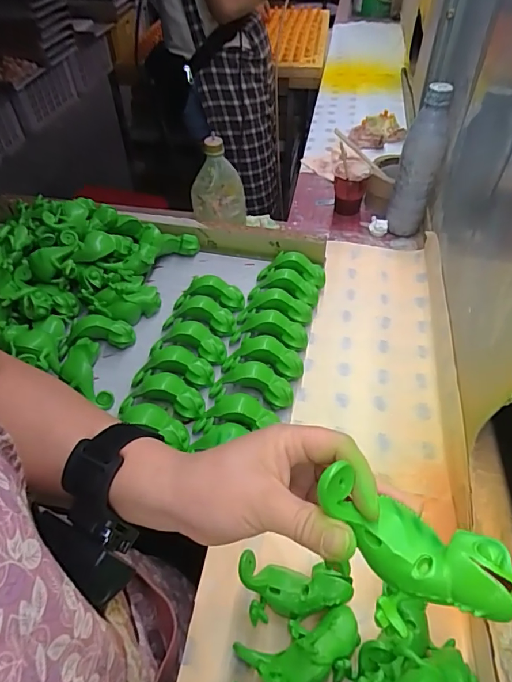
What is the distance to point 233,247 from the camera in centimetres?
71.4

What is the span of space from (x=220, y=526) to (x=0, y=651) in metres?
0.102

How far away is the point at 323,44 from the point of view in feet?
4.661

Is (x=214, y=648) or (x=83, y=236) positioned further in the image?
(x=83, y=236)

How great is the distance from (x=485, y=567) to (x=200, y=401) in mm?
346

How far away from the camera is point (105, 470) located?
0.871ft

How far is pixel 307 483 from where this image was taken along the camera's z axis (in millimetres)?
265

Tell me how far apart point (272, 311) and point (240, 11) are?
67.0 centimetres

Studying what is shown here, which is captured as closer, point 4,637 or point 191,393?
point 4,637

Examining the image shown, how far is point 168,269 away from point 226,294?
14.3cm

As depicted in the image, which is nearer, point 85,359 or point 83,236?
point 85,359

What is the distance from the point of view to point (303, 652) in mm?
340

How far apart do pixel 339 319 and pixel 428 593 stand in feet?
1.435

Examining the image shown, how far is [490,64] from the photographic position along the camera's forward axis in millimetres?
557

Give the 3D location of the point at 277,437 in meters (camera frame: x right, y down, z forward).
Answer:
(0.012, 0.053, 0.248)

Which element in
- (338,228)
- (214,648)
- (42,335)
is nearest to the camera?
(214,648)

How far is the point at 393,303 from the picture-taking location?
0.649 metres

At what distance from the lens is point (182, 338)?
1.841ft

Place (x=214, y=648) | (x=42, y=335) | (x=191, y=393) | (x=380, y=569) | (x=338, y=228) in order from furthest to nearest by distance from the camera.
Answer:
(x=338, y=228) → (x=42, y=335) → (x=191, y=393) → (x=214, y=648) → (x=380, y=569)

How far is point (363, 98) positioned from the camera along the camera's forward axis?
1.071 metres

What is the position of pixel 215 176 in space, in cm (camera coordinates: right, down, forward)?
(-6.6, -26.8, 72.5)

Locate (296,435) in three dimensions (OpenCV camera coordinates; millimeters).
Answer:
(22, 52, 247)

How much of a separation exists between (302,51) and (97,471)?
133.7cm
